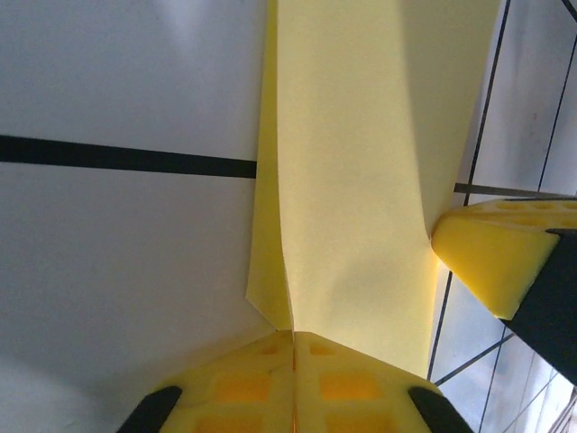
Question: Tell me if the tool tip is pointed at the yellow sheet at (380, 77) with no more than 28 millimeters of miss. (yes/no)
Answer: no

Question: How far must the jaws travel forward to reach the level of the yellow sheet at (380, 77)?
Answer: 1.6 inches

